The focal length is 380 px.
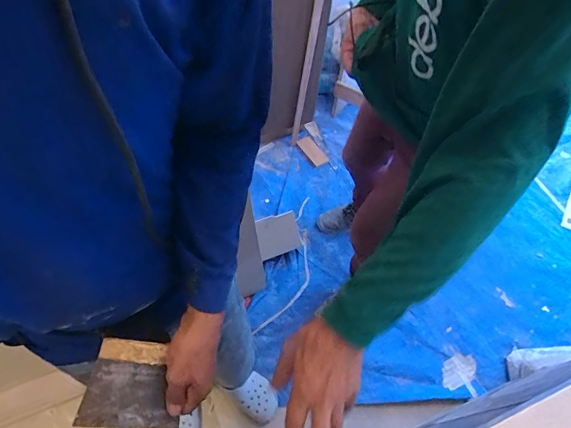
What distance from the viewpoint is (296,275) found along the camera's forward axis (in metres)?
1.50

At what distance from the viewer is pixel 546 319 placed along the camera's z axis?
149.5 centimetres

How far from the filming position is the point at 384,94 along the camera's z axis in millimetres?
774

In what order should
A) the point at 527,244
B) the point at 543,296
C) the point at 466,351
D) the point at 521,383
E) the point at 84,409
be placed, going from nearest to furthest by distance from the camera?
the point at 84,409 → the point at 521,383 → the point at 466,351 → the point at 543,296 → the point at 527,244

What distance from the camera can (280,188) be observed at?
171.1cm

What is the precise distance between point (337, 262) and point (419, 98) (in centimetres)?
93.2

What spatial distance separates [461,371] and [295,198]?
897mm

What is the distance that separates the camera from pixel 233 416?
1.22 m

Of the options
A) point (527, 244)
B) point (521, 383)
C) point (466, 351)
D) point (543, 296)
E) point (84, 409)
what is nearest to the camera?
point (84, 409)

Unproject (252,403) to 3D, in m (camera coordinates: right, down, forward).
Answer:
(-0.103, 0.589, 1.176)

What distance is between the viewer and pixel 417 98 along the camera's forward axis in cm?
68.8

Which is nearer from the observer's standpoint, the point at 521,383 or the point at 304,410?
the point at 304,410

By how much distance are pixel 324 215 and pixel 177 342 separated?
1.21 metres

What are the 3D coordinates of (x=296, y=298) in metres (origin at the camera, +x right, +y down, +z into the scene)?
(0.042, 0.322, 1.457)

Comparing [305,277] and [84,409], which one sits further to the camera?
[305,277]

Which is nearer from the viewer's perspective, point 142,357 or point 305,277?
point 142,357

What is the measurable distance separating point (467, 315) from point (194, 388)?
4.268 ft

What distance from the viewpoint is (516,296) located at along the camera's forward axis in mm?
1533

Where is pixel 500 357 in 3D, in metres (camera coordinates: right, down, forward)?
(0.754, 0.506, 1.385)

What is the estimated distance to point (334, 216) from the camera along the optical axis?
1.59 m

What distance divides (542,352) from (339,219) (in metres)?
0.81

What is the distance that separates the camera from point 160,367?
47.8 centimetres

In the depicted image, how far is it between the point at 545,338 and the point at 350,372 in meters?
1.34
